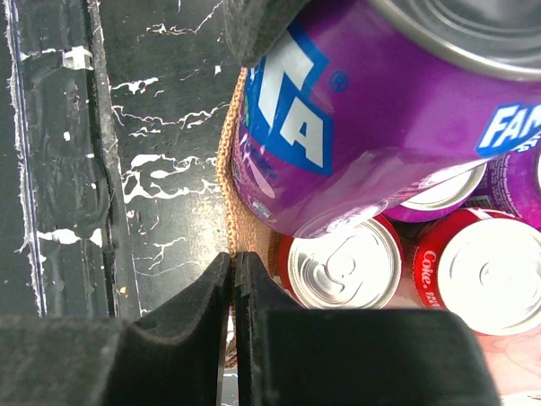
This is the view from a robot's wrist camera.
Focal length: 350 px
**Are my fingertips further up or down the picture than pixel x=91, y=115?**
down

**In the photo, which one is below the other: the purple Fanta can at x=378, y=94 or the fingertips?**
the fingertips

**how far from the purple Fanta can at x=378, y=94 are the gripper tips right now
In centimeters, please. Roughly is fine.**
10

